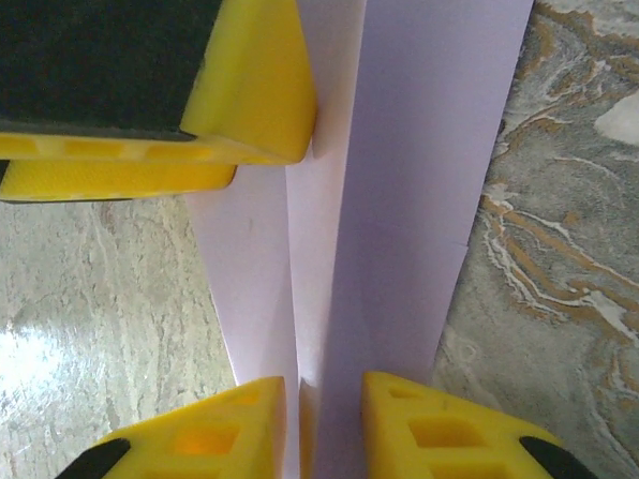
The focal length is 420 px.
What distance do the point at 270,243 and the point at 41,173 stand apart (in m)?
0.063

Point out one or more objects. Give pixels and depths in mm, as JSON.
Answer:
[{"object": "paper plane", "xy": [404, 193], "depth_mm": 97}]

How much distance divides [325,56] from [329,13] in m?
0.014

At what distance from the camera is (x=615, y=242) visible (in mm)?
79

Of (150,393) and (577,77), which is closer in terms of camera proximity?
(577,77)

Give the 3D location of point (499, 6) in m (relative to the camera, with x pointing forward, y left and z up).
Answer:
(0.096, -0.042, 0.054)

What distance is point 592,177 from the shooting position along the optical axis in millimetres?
83

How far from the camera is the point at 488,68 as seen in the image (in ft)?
0.311

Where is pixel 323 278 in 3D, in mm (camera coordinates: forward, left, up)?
(104, -1, -10)

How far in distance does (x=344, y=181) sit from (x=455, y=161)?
2.6 cm

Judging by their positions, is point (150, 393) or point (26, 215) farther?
point (26, 215)

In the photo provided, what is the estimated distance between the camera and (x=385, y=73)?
0.104 meters

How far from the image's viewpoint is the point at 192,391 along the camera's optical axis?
0.406 ft

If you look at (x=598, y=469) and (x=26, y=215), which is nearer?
(x=598, y=469)

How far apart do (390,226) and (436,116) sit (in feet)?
0.091

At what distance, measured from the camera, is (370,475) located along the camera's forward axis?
8.5 centimetres

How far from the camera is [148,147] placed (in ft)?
0.206

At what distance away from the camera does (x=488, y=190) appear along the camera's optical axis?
92 millimetres
